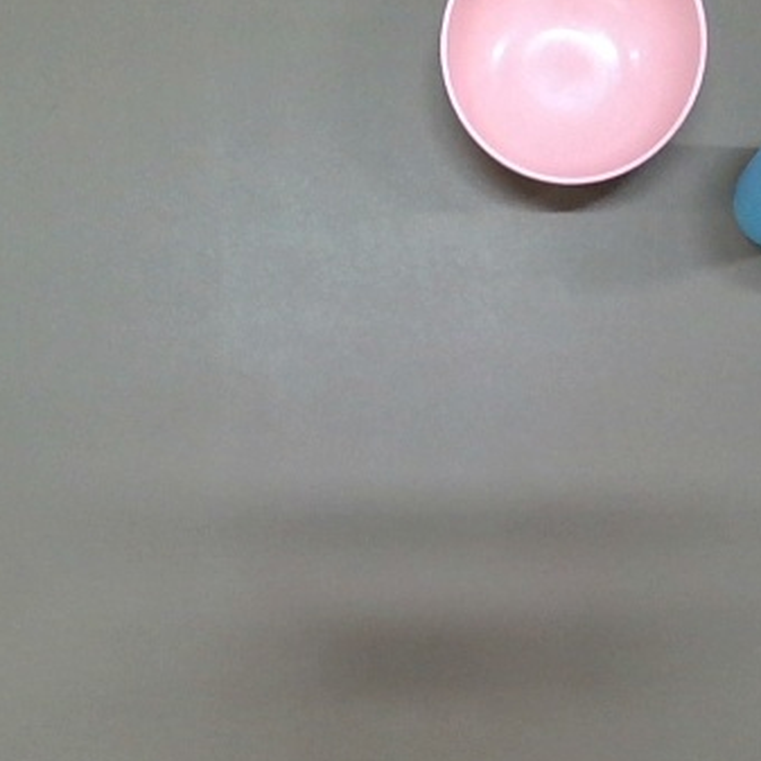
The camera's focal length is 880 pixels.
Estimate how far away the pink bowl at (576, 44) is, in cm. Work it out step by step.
Real size ≈ 13.3 cm
Edge pixels: (443, 63), (703, 63)
Size in the image = 703 − 443 = 260 px
Distance = focal length × real size / size in the image = 880 × 13.3 / 260 = 45.0 cm
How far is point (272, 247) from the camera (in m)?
0.506
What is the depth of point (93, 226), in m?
0.506
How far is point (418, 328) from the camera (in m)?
0.511
